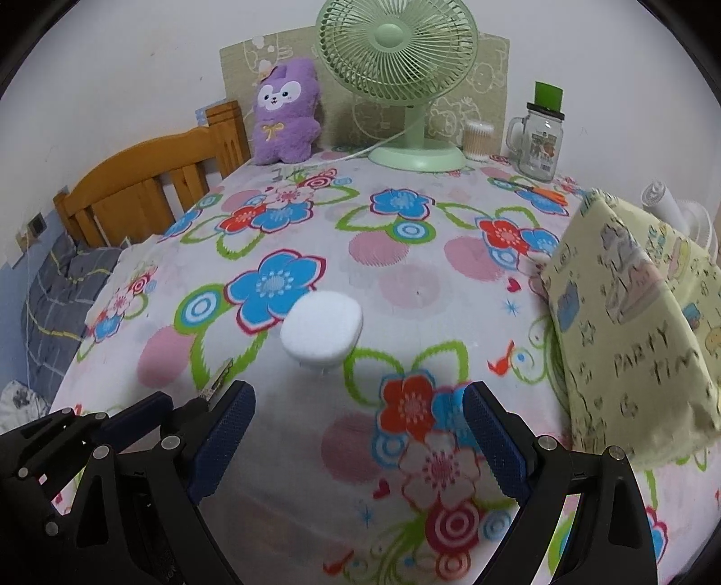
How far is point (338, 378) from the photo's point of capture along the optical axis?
0.157m

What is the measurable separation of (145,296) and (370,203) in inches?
10.54

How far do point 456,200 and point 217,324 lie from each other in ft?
0.954

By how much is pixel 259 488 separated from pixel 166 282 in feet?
0.721

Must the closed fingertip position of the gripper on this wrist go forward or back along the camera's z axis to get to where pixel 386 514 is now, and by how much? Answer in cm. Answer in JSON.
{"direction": "back", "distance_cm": 2.6}

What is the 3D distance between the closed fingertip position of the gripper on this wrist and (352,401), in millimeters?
23

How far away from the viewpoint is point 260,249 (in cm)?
25.2

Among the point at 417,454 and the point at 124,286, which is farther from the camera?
the point at 124,286

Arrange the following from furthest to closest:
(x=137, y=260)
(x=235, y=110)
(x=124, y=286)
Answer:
(x=235, y=110) → (x=137, y=260) → (x=124, y=286)

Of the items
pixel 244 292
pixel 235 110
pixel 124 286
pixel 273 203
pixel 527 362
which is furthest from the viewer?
pixel 235 110

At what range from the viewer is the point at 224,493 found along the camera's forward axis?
109 mm

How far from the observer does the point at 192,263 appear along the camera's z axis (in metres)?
0.248

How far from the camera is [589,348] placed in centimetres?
11.2

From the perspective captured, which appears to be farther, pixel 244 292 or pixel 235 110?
pixel 235 110

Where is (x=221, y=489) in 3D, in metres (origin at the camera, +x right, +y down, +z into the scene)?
(-0.072, 0.095, 0.110)

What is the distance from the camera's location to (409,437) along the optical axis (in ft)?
0.426

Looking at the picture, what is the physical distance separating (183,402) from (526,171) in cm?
56.6

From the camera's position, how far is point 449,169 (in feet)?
1.251

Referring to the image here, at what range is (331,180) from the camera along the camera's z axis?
36.6cm

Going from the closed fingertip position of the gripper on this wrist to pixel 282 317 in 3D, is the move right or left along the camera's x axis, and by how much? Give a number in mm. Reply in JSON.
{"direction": "left", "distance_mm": 55}

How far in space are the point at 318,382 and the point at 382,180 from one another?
303 mm

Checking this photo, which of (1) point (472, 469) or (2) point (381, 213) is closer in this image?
(1) point (472, 469)

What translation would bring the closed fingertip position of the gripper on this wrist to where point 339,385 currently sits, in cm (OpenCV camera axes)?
(-1.2, 0.7, 2.4)

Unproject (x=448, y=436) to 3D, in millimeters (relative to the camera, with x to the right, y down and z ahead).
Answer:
(47, 67, 128)

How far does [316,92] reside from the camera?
386 millimetres

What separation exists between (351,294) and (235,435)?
13.4cm

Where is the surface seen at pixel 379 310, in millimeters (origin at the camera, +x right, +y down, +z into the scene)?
(14, 2, 191)
